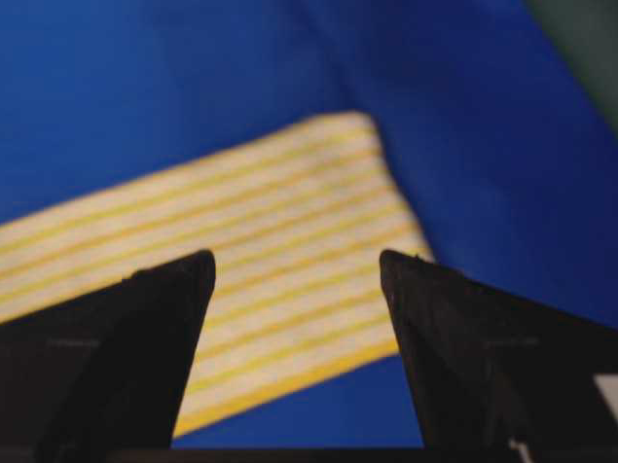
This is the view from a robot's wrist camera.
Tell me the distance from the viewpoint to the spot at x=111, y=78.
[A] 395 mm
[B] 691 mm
A
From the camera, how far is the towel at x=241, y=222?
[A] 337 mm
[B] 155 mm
A
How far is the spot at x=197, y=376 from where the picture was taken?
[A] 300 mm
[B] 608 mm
A
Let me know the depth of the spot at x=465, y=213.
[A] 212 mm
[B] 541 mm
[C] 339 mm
C
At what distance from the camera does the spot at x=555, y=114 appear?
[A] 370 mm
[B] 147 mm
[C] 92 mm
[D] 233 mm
A
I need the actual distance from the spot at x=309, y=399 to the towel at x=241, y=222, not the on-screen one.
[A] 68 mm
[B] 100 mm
B
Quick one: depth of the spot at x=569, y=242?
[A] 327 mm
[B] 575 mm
A
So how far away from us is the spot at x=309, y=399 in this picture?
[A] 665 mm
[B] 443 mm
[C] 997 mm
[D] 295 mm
D
